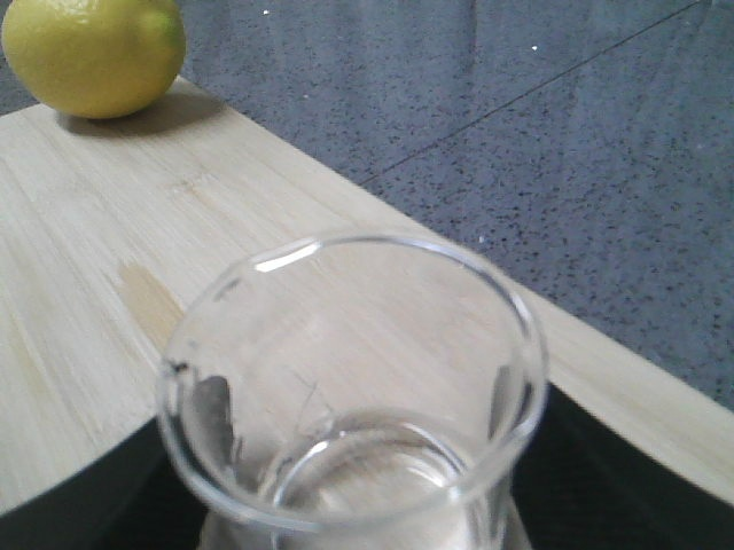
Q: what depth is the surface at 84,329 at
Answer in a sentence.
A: The camera sees the surface at 84,329 at a depth of 0.160 m.
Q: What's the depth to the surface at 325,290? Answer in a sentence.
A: Measured from the camera, the surface at 325,290 is 0.167 m away.
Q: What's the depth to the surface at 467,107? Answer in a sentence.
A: The z-distance from the camera to the surface at 467,107 is 0.298 m.
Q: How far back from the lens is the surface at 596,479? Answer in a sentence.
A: The z-distance from the camera to the surface at 596,479 is 0.079 m.
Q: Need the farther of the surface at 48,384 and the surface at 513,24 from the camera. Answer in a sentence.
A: Of the surface at 48,384 and the surface at 513,24, the more remote from the camera is the surface at 513,24.
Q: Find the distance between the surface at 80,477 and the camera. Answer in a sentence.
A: The distance between the lens and the surface at 80,477 is 0.078 m.
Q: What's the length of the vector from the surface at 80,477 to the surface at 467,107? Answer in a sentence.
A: The 3D distance between the surface at 80,477 and the surface at 467,107 comes to 0.263 m.
